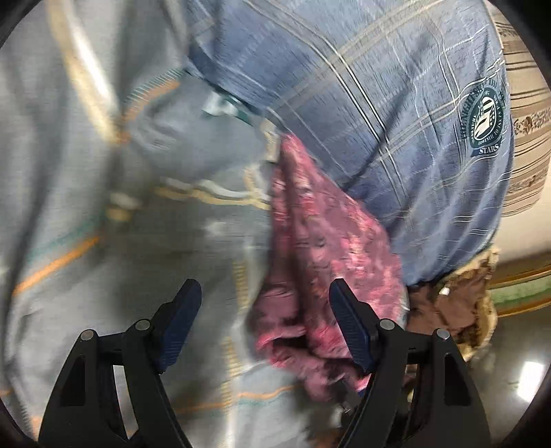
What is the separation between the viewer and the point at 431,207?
0.31 meters

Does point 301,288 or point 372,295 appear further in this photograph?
point 372,295

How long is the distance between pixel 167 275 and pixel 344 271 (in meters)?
0.17

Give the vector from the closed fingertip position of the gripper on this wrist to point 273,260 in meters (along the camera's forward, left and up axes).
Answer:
(0.037, -0.005, 0.009)

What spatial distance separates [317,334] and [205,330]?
3.67 inches

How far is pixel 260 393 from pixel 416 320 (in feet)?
2.14

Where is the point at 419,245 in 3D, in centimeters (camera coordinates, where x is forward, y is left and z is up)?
(40.5, -35.8, -4.1)

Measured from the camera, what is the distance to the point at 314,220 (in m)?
0.20

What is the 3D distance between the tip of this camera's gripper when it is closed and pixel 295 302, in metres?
0.05

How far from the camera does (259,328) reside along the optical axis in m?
0.14

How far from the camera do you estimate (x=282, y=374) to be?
146 millimetres

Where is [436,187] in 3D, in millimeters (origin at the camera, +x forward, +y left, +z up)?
(277, -294, 70)

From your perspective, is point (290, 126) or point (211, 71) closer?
point (211, 71)

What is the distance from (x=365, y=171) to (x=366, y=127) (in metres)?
0.08

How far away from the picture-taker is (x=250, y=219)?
0.525ft

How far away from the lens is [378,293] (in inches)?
11.71

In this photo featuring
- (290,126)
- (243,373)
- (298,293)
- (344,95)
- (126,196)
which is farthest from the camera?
(290,126)

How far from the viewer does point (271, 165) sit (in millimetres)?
191

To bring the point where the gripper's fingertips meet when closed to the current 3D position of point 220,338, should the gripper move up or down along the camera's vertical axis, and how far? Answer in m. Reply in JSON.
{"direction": "down", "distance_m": 0.036}

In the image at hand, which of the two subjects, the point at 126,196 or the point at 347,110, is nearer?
the point at 126,196

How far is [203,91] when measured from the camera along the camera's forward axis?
0.546ft

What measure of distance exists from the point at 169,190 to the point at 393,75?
0.26m

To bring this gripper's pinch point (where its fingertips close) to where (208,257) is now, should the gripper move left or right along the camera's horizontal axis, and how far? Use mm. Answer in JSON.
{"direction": "left", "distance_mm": 37}

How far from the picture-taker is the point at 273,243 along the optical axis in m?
0.17

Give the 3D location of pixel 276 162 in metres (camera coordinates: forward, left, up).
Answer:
(0.198, -0.009, 0.063)

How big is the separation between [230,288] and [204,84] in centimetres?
18.8

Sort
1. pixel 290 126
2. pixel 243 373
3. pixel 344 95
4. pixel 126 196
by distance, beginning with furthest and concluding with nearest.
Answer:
pixel 290 126
pixel 344 95
pixel 243 373
pixel 126 196
